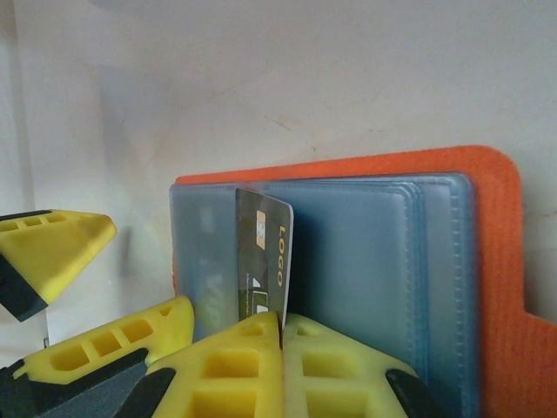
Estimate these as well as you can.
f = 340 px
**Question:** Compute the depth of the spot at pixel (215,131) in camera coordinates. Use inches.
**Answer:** Maybe 5.6 in.

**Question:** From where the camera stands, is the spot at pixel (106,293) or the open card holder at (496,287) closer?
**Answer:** The closer one is the open card holder at (496,287).

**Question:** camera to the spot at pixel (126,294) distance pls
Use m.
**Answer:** Depth: 0.245 m.

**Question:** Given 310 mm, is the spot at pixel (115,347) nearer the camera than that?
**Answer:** Yes.

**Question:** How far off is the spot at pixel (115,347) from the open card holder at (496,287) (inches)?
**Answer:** Somewhere around 4.9 in.

